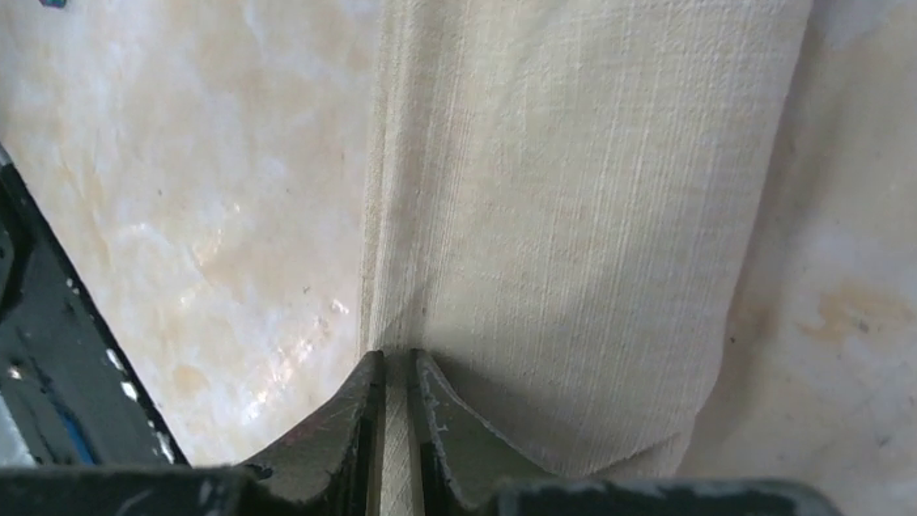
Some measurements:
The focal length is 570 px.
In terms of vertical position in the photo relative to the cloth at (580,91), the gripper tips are further down.
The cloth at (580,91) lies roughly 79mm from the fingertips.
